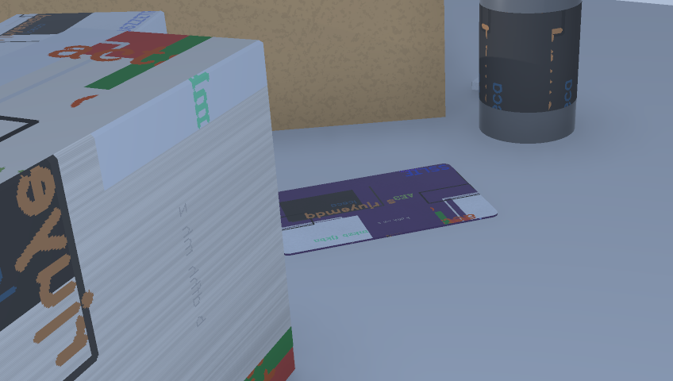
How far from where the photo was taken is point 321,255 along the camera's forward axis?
32.7 cm

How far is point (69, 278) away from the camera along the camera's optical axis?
16.8 centimetres

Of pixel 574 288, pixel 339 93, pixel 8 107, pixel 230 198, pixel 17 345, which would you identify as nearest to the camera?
pixel 17 345

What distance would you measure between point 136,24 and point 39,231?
7.77 inches

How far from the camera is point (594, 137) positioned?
0.410 meters

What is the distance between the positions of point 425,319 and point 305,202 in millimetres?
98

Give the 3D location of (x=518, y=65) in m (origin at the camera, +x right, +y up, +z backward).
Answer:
(0.080, 0.055, -0.394)

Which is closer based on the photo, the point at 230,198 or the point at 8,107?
the point at 8,107

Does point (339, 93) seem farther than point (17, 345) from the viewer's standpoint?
Yes

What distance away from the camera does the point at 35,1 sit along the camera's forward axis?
1.345ft

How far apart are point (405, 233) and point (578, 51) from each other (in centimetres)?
13.1

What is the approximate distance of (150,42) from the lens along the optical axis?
0.226 meters

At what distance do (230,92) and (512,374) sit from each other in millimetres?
116

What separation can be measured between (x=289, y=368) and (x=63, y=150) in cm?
11.9

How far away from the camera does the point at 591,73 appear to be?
0.492 m

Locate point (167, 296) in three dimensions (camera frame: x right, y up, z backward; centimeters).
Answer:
(-3.7, -2.3, -19.8)

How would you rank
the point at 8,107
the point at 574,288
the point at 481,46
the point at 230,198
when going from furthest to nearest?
1. the point at 481,46
2. the point at 574,288
3. the point at 230,198
4. the point at 8,107

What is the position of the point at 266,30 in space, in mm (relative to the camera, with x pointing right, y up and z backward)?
(-33, 75, -422)

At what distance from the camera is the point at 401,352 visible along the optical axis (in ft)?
0.883

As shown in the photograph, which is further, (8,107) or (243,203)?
(243,203)

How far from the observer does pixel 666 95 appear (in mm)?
454

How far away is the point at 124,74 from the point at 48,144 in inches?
1.63

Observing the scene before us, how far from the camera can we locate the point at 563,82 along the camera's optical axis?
0.400 metres
